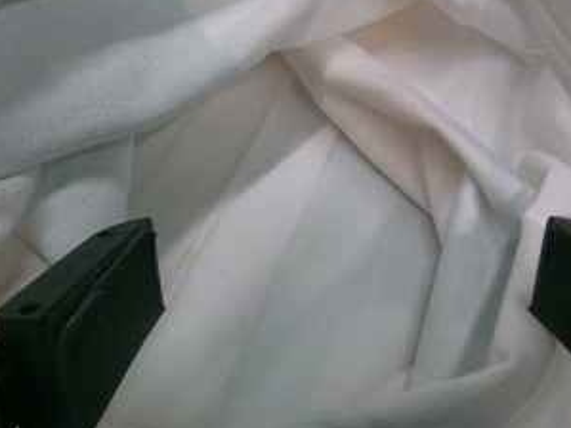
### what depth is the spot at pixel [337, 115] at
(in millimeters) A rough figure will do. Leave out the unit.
188

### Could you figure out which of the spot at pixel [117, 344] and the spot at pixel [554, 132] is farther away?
spot at pixel [554, 132]

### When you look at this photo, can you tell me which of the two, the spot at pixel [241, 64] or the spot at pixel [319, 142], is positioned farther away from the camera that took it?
spot at pixel [319, 142]

